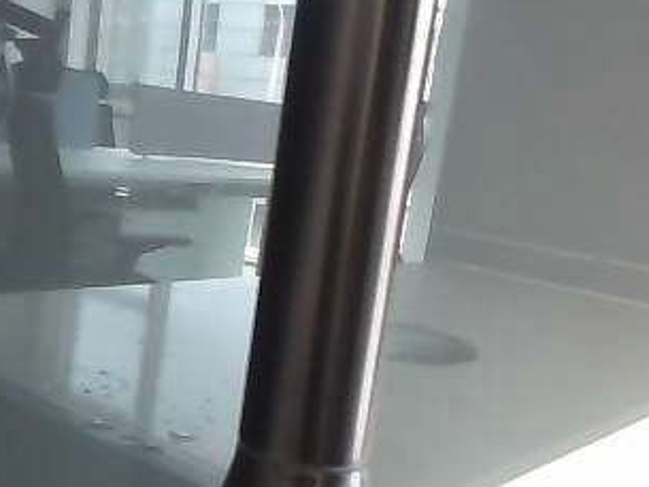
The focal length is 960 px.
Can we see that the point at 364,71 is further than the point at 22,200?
No

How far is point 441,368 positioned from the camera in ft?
1.239

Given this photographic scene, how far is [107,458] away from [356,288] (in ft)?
0.371

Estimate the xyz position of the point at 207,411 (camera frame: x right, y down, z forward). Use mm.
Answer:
(-34, 48, 273)

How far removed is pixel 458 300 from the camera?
380 mm

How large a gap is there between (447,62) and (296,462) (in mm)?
210

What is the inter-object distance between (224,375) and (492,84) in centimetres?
16.5

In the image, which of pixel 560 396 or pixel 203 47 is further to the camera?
pixel 560 396

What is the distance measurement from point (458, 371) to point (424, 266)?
5.6 cm

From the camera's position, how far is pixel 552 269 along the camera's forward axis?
0.443 metres

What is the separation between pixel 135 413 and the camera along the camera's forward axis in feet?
0.824

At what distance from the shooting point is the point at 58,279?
225 millimetres

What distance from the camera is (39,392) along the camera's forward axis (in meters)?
0.225

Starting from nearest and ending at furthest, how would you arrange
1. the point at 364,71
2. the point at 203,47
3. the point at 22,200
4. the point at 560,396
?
the point at 364,71 < the point at 22,200 < the point at 203,47 < the point at 560,396

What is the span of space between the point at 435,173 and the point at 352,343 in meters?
0.193

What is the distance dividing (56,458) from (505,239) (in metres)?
0.227

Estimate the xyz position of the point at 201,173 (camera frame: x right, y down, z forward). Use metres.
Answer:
(-0.033, -0.019, 0.256)

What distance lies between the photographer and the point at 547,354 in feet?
1.491

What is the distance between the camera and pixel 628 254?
0.510 meters

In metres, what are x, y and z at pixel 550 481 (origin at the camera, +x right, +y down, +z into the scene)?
(0.110, 0.117, 0.475)

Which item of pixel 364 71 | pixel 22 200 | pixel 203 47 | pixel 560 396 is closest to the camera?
pixel 364 71

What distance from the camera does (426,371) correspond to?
36.9 centimetres
